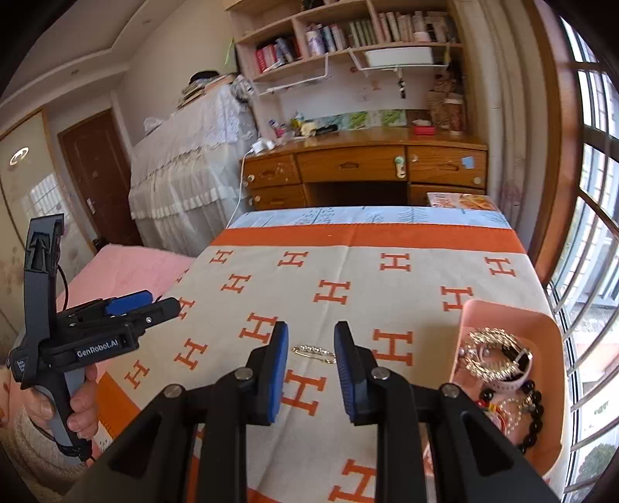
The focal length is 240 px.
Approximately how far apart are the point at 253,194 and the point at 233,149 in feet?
1.025

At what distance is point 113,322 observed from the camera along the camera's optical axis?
0.123 meters

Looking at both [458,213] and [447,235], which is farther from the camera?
[458,213]

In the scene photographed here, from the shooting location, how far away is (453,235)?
1.177 feet

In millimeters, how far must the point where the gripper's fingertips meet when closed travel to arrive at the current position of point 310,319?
170

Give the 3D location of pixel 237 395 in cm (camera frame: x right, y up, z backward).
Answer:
(-2.3, -4.1, -6.5)

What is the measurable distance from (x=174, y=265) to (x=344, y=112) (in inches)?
49.76

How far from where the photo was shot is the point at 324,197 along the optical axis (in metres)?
1.100

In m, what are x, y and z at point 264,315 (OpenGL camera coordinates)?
(-0.064, -0.068, -0.319)

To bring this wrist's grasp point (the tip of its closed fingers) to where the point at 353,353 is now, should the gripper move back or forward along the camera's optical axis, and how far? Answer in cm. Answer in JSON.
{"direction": "back", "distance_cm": 4.0}

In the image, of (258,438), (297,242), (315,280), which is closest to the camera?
(258,438)

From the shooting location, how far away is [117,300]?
18.9 cm

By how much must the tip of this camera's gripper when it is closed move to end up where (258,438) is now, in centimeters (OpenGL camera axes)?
(-5.3, -13.3, -5.5)

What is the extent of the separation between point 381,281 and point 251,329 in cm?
19.1

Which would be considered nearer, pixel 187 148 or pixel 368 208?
pixel 368 208

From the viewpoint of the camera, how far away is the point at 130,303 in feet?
0.658

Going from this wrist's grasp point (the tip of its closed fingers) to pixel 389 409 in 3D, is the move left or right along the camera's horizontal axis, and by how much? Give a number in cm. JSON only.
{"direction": "right", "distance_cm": 2.2}

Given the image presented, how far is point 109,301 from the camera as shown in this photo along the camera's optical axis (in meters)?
0.182

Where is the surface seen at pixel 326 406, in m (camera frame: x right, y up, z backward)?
(0.015, -0.136, -0.202)

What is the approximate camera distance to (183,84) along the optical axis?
4.075 ft

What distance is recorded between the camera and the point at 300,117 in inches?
51.24

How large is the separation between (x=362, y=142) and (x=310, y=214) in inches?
20.47

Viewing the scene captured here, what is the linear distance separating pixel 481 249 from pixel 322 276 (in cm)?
27.0

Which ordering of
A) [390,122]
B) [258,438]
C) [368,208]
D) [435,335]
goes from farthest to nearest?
1. [390,122]
2. [368,208]
3. [435,335]
4. [258,438]

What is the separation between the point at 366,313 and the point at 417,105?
1.318 metres

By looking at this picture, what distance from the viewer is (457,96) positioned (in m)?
0.796

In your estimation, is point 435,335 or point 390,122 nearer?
point 435,335
